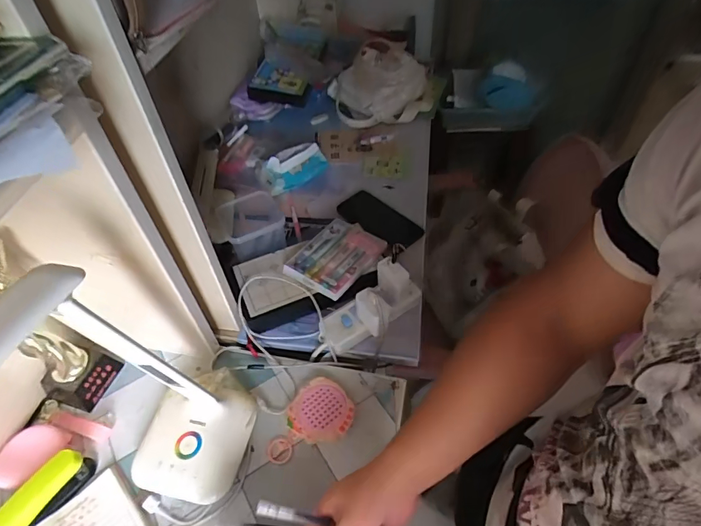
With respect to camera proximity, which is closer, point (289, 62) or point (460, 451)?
point (460, 451)

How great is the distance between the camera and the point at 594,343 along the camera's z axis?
0.383m

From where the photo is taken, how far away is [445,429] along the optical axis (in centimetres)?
42.5

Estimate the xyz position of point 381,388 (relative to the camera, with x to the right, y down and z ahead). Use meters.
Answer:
(0.042, 0.174, 0.603)

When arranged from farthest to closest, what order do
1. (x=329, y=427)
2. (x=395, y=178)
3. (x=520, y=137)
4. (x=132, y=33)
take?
1. (x=520, y=137)
2. (x=395, y=178)
3. (x=329, y=427)
4. (x=132, y=33)

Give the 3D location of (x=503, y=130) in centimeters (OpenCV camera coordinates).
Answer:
(54.9, -47.8, 157.0)

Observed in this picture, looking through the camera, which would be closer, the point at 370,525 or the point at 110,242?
the point at 370,525

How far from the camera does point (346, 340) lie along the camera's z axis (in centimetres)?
63.7

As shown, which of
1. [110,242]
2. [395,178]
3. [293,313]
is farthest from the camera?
[395,178]

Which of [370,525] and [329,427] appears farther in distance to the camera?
[329,427]

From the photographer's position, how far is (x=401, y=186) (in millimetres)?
904

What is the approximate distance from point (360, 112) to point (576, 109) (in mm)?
898

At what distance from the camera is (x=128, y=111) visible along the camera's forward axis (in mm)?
413

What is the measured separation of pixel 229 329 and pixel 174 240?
19.7 cm

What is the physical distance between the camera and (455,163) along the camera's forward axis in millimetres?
1689

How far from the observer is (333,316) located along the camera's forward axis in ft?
2.121

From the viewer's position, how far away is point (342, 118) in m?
1.117

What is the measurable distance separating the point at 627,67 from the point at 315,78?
104.5 cm

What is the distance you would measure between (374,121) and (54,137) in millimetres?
879

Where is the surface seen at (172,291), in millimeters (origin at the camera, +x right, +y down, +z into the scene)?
(-222, 35, 532)

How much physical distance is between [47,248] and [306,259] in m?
0.355

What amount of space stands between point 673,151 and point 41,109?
400mm

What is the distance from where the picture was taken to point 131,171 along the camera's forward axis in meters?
0.467
